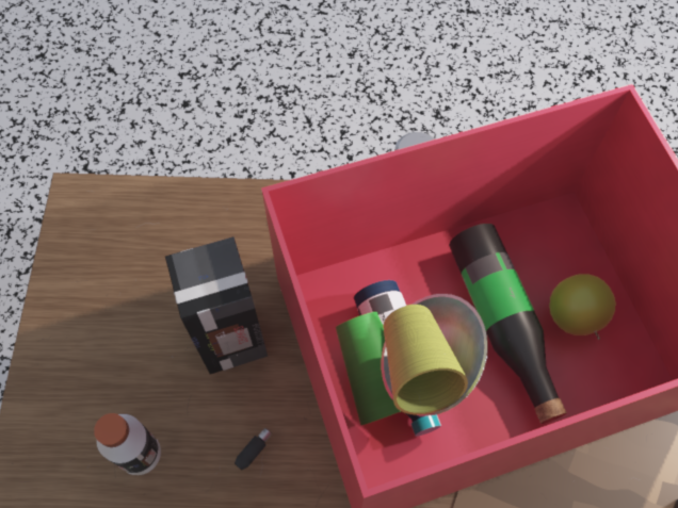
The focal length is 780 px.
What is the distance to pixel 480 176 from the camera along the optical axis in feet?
2.85

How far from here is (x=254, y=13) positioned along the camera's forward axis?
194.9cm

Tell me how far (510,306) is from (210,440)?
36.3cm

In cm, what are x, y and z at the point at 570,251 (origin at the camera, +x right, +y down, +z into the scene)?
(28.7, -0.3, 96.2)

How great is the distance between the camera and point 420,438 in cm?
86.7

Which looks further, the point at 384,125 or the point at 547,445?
the point at 384,125

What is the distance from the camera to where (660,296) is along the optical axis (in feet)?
2.84

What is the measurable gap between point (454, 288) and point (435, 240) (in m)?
0.07

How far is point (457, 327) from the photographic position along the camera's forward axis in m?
0.78

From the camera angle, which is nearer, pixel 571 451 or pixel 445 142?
pixel 445 142

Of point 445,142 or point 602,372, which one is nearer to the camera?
point 445,142

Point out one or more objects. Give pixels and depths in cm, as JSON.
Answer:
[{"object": "bottle", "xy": [127, 443], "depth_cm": 76.9}, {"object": "cup", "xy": [419, 356], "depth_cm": 69.6}, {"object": "plug", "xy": [253, 449], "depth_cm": 85.2}, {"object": "box", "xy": [216, 305], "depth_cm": 73.9}]

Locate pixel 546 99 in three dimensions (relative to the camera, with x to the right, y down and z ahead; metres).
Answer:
(0.493, -0.368, 1.842)

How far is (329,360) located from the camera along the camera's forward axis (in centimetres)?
90.4

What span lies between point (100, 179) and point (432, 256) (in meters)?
0.43

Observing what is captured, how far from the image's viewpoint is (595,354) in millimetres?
907

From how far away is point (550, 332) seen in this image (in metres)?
0.92

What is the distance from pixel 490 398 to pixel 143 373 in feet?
1.30
